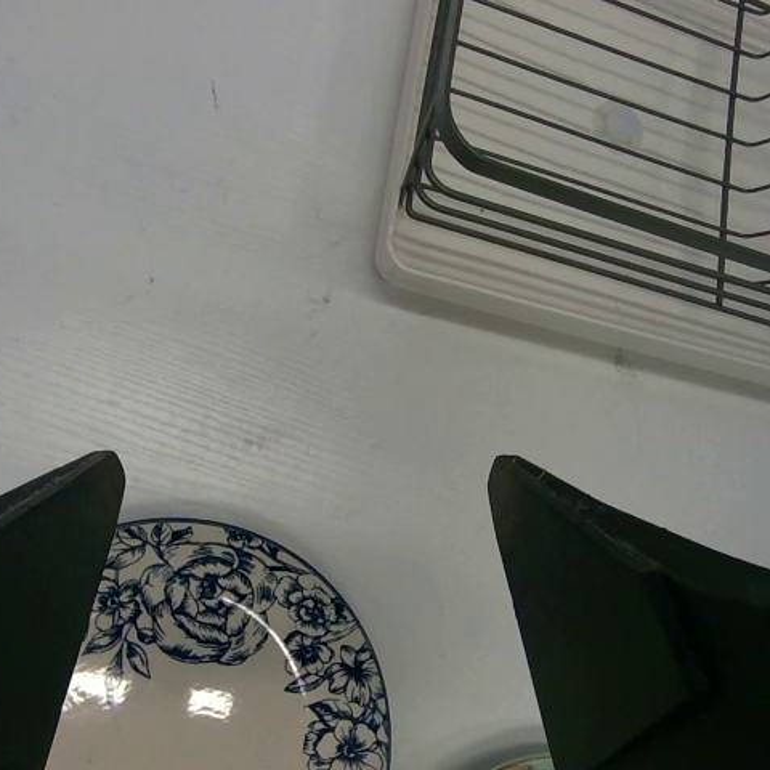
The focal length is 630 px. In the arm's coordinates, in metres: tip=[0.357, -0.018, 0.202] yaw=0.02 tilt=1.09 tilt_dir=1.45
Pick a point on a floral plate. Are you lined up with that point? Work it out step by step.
Floral plate: pixel (226, 658)
Spot straight below the gripper: (230, 490)
Gap right in the image ≈ 0.000 m
Gap up in the image ≈ -0.081 m
Image right, in the arm's axes = (cos(yaw), sin(yaw)) = (cos(0.02), sin(0.02)) = (1.000, 0.020)
Image up, in the arm's axes = (-sin(yaw), cos(yaw)) = (-0.020, 1.000)
Move = gap right * image right + gap up * image up = 0.000 * (1.000, 0.020) + (-0.081) * (-0.020, 1.000) = (0.002, -0.081) m
Goal = tip + move = (0.357, -0.018) + (0.002, -0.081) = (0.359, -0.099) m
Length of the move = sqrt(0.002^2 + (-0.081)^2) = 0.081 m
Lined up (within 0.02 m)? 0.081 >= 0.02, so no
